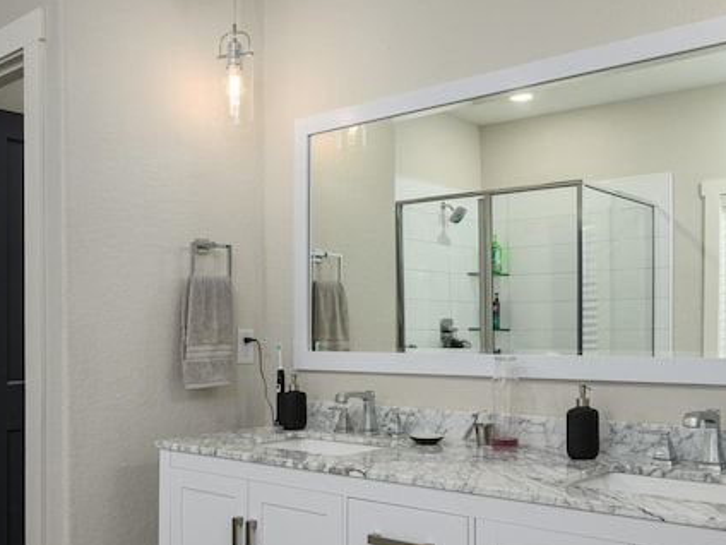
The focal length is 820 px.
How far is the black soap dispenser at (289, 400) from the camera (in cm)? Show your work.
Endpoints: (292, 376), (290, 431)
Actual size ≈ 18.1 cm
Apparent size = √((292 − 290)² + (431 − 376)²) = 55 px
Distance = focal length × actual size ÷ apparent size = 820 × 18.1 ÷ 55 = 269.9 cm
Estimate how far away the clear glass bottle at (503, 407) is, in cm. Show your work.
Endpoints: (505, 355), (505, 448)
Actual size ≈ 26.8 cm
Apparent size = 448 − 355 = 93 px
Distance = focal length × actual size ÷ apparent size = 820 × 26.8 ÷ 93 = 236.3 cm
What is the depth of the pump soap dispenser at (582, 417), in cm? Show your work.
Endpoints: (583, 383), (583, 460)
Actual size ≈ 19.5 cm
Apparent size = 460 − 383 = 77 px
Distance = focal length × actual size ÷ apparent size = 820 × 19.5 ÷ 77 = 207.7 cm
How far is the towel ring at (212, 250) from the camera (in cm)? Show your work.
Endpoints: (190, 257), (232, 257)
Actual size ≈ 14.5 cm
Apparent size = 232 − 190 = 42 px
Distance = focal length × actual size ÷ apparent size = 820 × 14.5 ÷ 42 = 283.1 cm
